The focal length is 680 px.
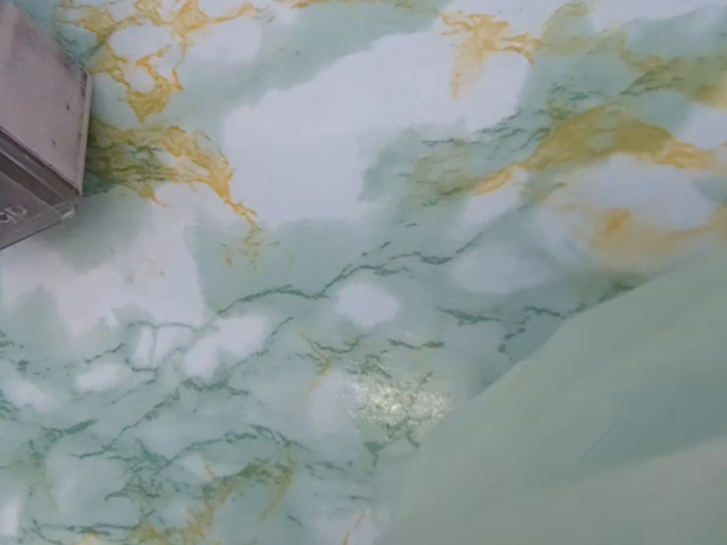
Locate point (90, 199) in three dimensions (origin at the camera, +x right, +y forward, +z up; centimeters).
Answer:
(-9.2, 22.4, 2.4)

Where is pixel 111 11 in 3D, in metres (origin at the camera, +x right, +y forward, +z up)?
(-0.089, 0.229, 0.087)

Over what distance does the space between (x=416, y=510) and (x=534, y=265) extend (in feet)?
0.212

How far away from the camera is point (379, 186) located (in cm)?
19.2

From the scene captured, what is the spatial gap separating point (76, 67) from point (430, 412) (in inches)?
6.04

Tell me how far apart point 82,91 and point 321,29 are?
83mm

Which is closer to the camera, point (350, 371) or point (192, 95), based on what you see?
point (350, 371)

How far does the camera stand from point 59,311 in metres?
0.223

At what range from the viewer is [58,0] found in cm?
23.8

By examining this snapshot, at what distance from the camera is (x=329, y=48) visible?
201 mm

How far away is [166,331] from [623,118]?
141mm

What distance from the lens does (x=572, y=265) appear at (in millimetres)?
174

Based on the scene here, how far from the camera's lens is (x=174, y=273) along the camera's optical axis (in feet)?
0.690

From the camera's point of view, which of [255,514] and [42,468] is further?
[42,468]

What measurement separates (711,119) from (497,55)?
0.054m

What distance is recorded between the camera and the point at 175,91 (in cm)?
21.7

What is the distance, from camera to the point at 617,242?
171 millimetres

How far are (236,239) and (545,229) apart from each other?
3.52 inches

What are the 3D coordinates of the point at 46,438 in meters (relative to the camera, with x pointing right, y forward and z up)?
(-0.103, 0.220, -0.049)

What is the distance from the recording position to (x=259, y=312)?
0.200m
